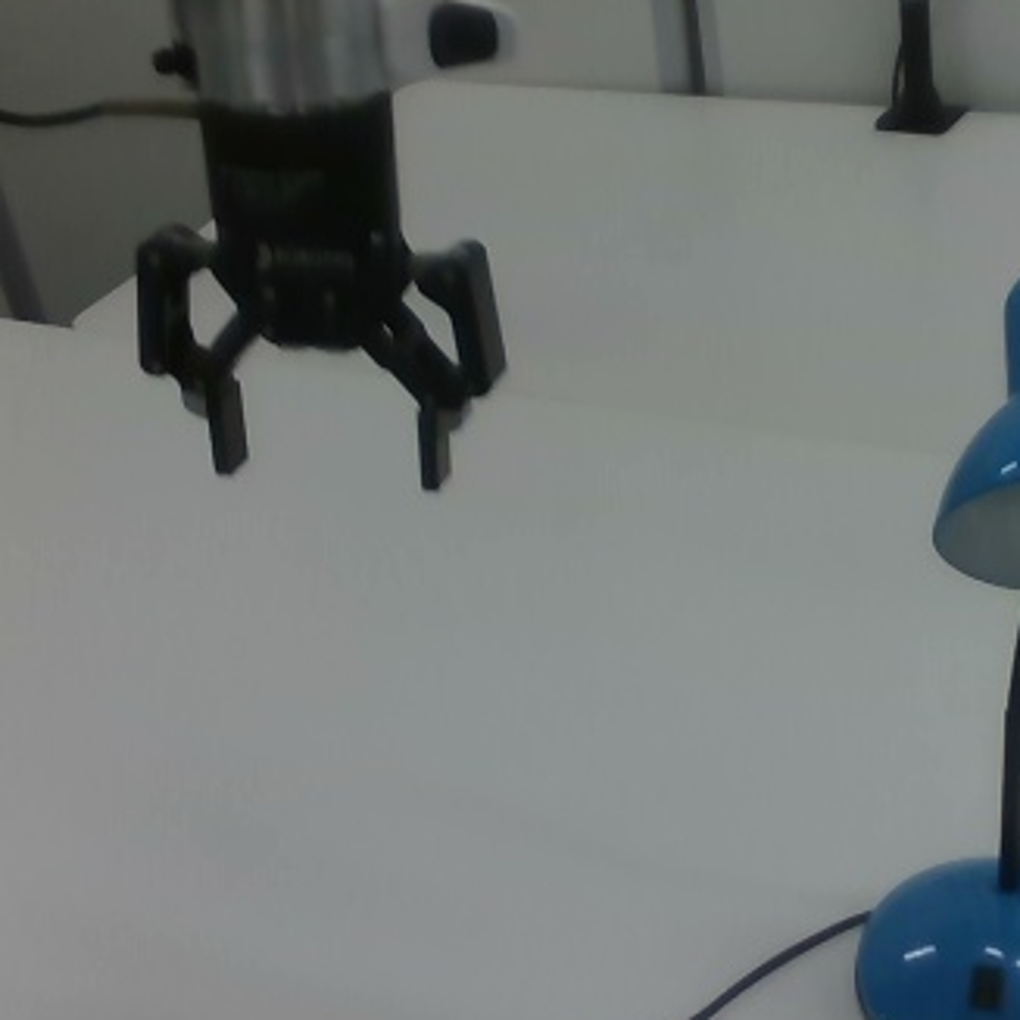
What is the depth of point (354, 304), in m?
0.757
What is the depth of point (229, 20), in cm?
68.9
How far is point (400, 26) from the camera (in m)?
0.715
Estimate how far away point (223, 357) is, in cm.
78.3
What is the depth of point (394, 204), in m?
0.753
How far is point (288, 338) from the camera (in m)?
0.778
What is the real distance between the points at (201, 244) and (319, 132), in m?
0.095
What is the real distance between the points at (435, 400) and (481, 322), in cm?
3.8
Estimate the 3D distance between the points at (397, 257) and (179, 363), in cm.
11.3
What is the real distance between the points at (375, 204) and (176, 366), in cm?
12.3
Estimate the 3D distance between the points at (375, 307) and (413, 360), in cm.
2.6
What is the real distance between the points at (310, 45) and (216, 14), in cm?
3.5
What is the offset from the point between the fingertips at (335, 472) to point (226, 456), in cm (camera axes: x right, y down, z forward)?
-4.6, -0.7, -0.4
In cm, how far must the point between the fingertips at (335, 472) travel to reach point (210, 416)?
5.7
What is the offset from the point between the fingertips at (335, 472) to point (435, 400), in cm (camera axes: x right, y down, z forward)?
4.7, -2.9, -3.9
